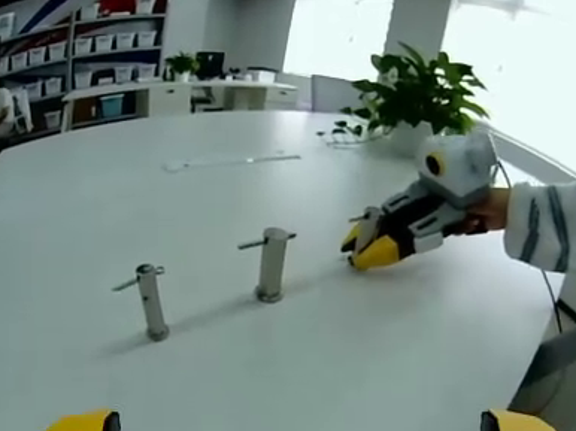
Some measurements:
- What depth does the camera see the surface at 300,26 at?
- 373.4 cm
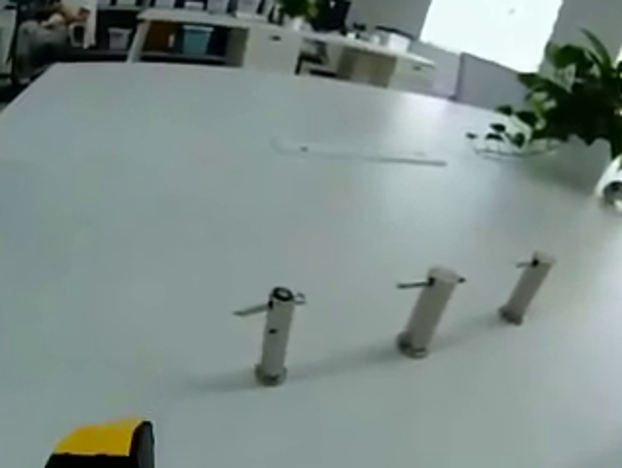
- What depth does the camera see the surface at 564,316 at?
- 34.4 cm
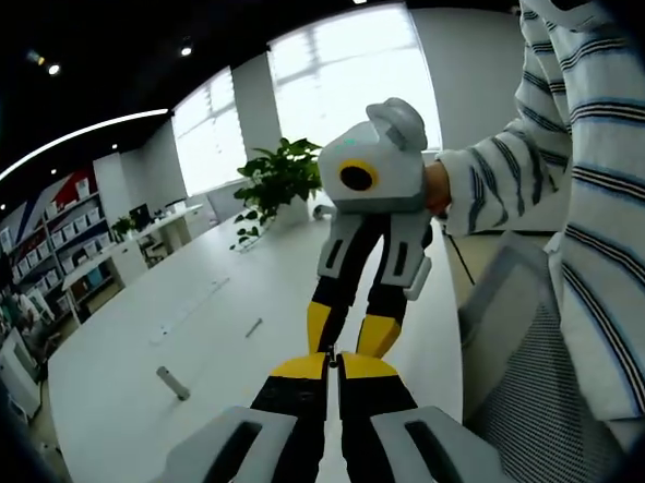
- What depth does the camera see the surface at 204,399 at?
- 25.5 cm
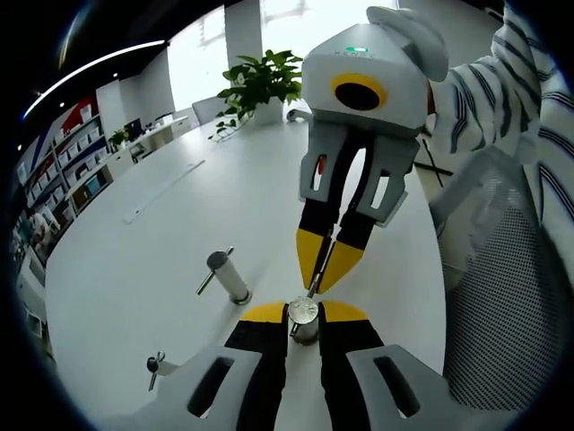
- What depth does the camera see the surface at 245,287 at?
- 17.8 cm
